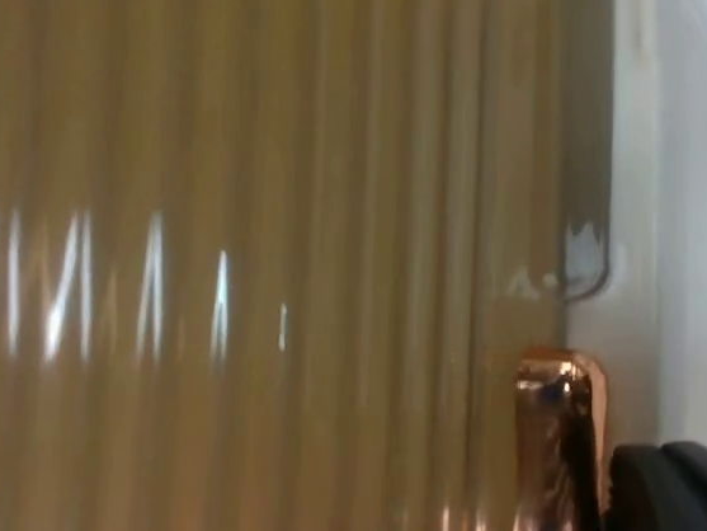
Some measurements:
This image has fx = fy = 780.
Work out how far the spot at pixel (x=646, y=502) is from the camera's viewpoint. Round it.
The spot at pixel (x=646, y=502) sits about 10cm away.
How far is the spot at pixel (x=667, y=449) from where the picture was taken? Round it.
Maybe 11cm.
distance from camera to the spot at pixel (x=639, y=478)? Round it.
Maybe 10cm.
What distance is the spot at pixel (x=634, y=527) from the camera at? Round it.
Roughly 10cm.
